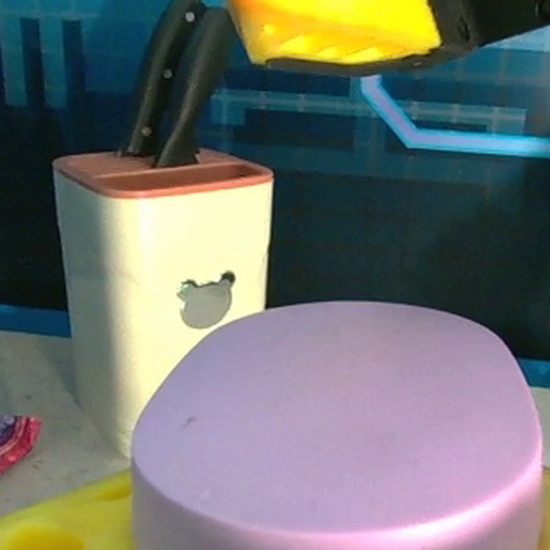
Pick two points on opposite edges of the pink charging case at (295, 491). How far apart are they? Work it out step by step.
True size: about 3.4 cm
Edge pixels: (133, 491), (540, 491)
Size in the image = 540 - 133 = 407 px
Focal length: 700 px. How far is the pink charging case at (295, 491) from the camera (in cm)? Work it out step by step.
Distance from the camera = focal length * true size / size in the image = 700 * 3.4 / 407 = 5.8 cm
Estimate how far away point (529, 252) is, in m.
0.68
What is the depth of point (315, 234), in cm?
69.9
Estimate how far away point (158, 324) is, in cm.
47.3
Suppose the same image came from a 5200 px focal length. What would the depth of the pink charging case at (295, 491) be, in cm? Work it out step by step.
Distance from the camera = focal length * true size / size in the image = 5200 * 3.4 / 407 = 43.4 cm
